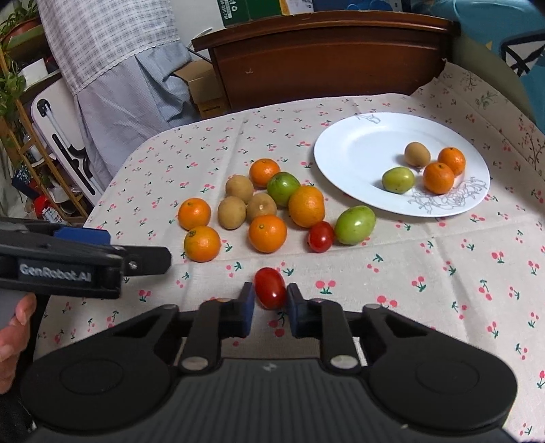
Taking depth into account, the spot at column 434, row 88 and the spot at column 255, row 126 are 323 millimetres apart.
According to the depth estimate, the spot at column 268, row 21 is 322 millimetres from the camera.
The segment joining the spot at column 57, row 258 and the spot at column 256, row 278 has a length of 122 millimetres.
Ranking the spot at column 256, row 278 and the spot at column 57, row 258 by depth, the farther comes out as the spot at column 256, row 278.
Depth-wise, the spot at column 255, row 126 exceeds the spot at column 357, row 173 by 128 millimetres.
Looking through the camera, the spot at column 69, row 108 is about 562 millimetres away.
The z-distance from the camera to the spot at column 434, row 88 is 322 millimetres.
